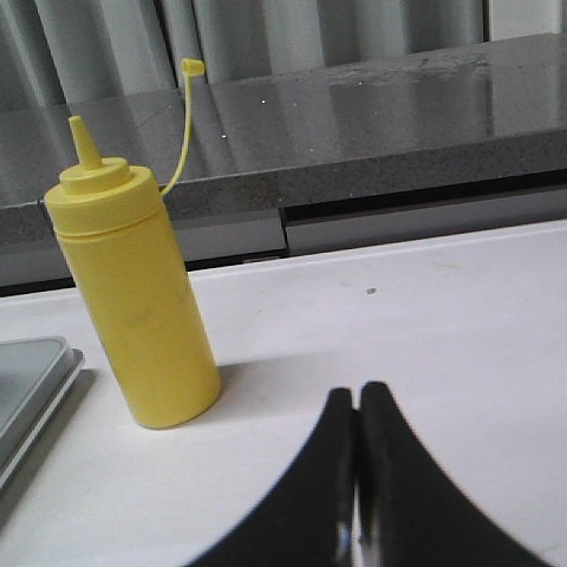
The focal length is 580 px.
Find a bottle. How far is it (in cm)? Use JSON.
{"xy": [108, 212], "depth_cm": 31.3}
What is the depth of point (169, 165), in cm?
62.0
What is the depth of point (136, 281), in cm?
32.9
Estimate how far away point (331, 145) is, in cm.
60.2
